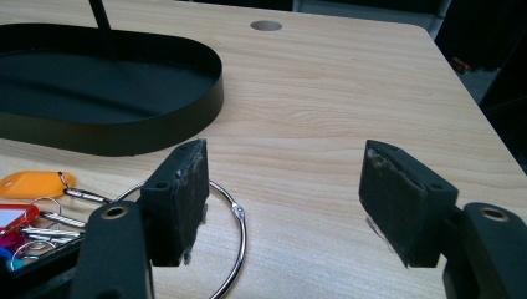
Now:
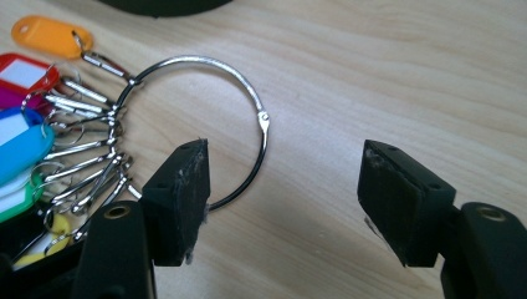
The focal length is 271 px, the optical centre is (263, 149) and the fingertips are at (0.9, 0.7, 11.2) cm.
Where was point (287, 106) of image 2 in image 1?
[257, 199]
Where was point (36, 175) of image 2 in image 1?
out of view
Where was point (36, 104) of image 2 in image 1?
[9, 241]
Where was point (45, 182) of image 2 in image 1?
out of view
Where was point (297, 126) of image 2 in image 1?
[269, 213]
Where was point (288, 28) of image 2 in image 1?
[244, 144]
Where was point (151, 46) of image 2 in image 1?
[129, 176]
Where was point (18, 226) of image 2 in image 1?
out of view
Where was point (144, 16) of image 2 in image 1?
[123, 156]
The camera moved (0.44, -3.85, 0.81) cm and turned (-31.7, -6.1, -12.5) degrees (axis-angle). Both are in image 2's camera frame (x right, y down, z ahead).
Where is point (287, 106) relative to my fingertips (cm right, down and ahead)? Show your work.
Match in image 1: (257, 199)
Lens distortion: small
With the camera's turn undone = (257, 199) rotated by (31.7, 6.1, 12.5) degrees = (293, 45)
Disparity in y = 45 - 106 = -61 px
Pixels from centre = 45 - 149 = -104 px
Depth = (focal length * move down - pixels from centre * move ahead) / disparity = (271 * (-3.85) - (-104) * 0.81) / (-61) = (-1043.35 - (-84.24)) / (-61) = -959.11 / (-61) = 15.7 cm
Right of the camera = (x - centre x) * depth / focal length = (287 - 263) * 15.7 / 271 = 1.4 cm
Down from the camera = (y - centre y) * depth / focal length = (106 - 149) * 15.7 / 271 = -2.5 cm
From the fingertips = (right, down, depth) - fingertips = (1.4, -2.5, 15.7) - (0.9, 0.7, 11.2) = (0.5, -3.2, 4.5) cm
Would the fingertips close on that exact spot? no
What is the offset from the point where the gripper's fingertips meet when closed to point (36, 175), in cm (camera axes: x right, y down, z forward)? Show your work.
Match in image 1: out of view, so can't triangulate
Estimated depth: about 13.2 cm
Right of the camera = (x - centre x) * depth / focal length = (36 - 263) * 13.2 / 271 = -11.1 cm
Down from the camera = (y - centre y) * depth / focal length = (175 - 149) * 13.2 / 271 = 1.3 cm
From the fingertips = (right, down, depth) - fingertips = (-11.1, 1.3, 13.2) - (0.9, 0.7, 11.2) = (-12.0, 0.6, 2.0) cm
Would the fingertips close on that exact spot? no
